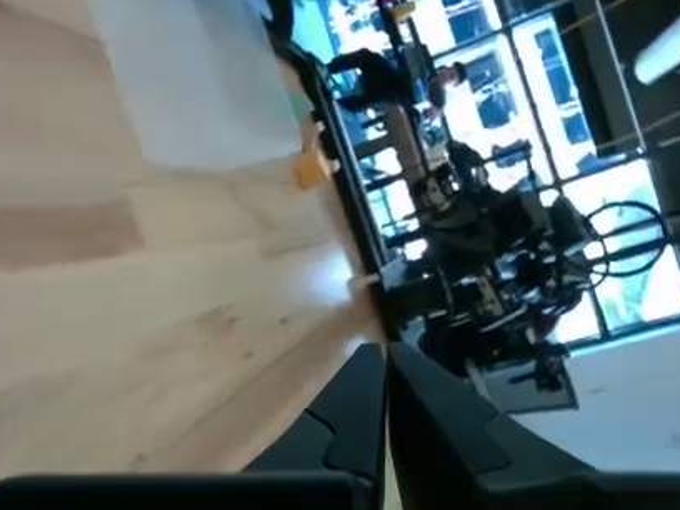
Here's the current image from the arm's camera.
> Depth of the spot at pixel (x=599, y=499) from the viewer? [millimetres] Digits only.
35
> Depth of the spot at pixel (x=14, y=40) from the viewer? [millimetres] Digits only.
258
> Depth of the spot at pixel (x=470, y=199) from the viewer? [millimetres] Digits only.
591
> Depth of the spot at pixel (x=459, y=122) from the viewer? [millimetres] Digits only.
4334
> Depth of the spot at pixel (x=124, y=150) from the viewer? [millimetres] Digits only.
313
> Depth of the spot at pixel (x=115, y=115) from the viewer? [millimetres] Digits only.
316
